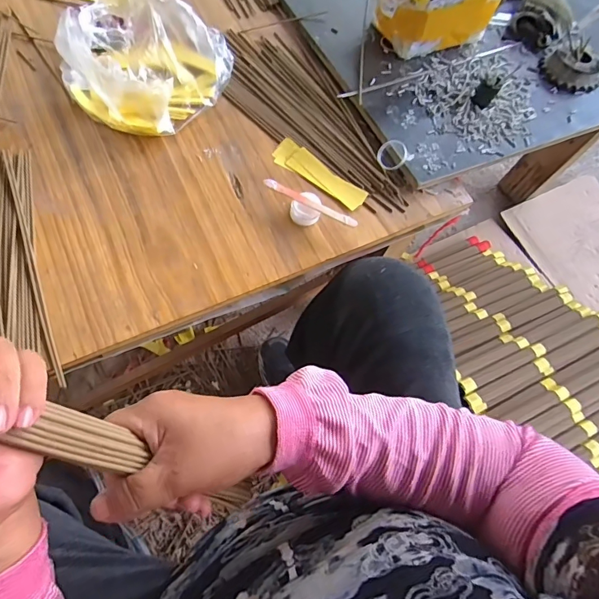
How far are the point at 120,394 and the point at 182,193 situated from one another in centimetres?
47.8

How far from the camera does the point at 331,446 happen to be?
27.6 centimetres

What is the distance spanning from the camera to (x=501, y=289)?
960 mm

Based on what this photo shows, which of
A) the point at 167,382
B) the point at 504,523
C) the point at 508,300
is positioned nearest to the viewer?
the point at 504,523

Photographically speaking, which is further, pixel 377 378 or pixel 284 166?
pixel 284 166

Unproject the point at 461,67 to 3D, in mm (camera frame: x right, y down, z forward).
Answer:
(242, -351, 646)

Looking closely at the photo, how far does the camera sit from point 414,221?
1.812 feet

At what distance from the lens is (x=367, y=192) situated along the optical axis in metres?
0.55

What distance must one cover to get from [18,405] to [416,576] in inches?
8.66

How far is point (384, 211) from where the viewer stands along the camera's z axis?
55.2 cm

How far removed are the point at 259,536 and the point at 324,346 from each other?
0.22m

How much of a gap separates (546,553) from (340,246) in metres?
0.34

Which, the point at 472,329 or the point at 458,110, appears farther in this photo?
the point at 472,329

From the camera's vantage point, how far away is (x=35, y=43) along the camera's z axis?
0.58 meters

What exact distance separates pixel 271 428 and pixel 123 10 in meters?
0.65

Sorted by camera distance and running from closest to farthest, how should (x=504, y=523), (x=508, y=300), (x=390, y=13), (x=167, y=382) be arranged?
1. (x=504, y=523)
2. (x=390, y=13)
3. (x=167, y=382)
4. (x=508, y=300)

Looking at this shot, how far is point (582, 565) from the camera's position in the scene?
0.24 metres

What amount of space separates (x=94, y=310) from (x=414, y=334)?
0.34 metres

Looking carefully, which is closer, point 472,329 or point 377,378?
point 377,378

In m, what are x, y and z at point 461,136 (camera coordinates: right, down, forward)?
(0.217, -0.224, 0.591)

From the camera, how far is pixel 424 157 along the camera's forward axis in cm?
56.5

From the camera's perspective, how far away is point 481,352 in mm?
826

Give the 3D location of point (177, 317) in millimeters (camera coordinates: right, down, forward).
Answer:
(-134, 19, 460)
